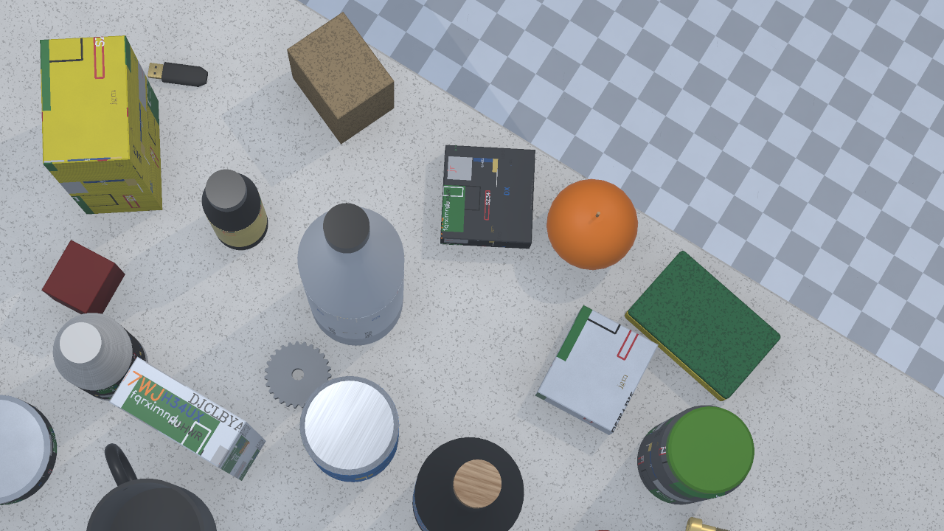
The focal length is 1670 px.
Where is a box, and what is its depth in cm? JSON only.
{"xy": [341, 77], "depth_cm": 132.0}
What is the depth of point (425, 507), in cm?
114.6
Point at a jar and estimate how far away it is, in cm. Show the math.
Location: (695, 456)
Endpoints: (675, 415), (716, 497)
Size in pixels = √((716 - 675)² + (497 - 415)²) = 92 px
True size ≈ 6.6 cm
Distance from the camera = focal length · true size / size in pixels = 1670 · 6.6 / 92 = 119.8 cm
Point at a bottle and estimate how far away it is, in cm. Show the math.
Location: (352, 273)
Endpoints: (300, 274), (403, 274)
Size in pixels = 403 - 300 = 103 px
True size ≈ 7.3 cm
Distance from the camera = focal length · true size / size in pixels = 1670 · 7.3 / 103 = 118.4 cm
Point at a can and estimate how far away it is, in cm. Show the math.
Location: (350, 428)
Endpoints: (349, 376), (349, 481)
Size in pixels = 481 - 376 = 105 px
True size ≈ 7.9 cm
Distance from the camera = focal length · true size / size in pixels = 1670 · 7.9 / 105 = 125.6 cm
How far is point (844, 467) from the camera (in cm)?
136.4
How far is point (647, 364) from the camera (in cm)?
134.3
